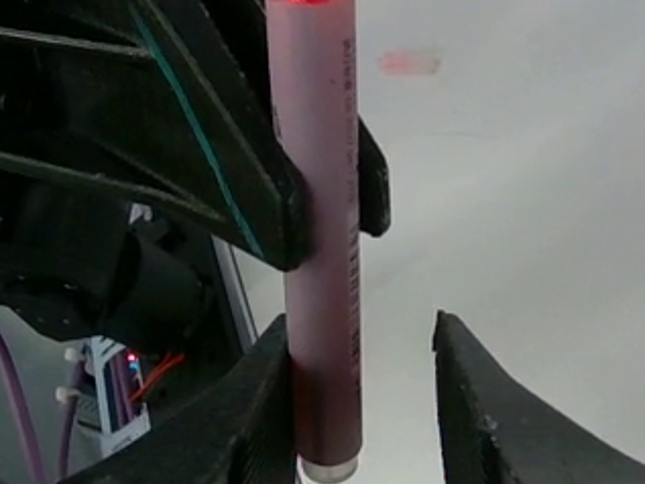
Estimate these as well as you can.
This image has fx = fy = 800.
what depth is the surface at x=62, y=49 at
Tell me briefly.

From the lens, the surface at x=62, y=49 is about 5.0 inches away.

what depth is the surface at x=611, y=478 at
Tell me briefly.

From the lens, the surface at x=611, y=478 is about 3.0 inches away.

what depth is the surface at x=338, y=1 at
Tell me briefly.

From the lens, the surface at x=338, y=1 is about 3.7 inches away.

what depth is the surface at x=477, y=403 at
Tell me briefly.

From the lens, the surface at x=477, y=403 is about 3.9 inches away.

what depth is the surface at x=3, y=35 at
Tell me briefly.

From the lens, the surface at x=3, y=35 is about 5.2 inches away.

